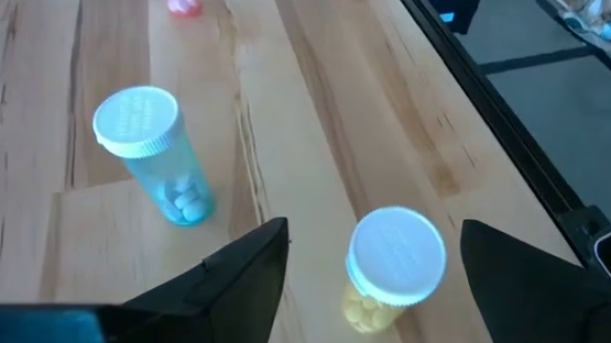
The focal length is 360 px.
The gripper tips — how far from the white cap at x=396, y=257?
1.4 cm away.
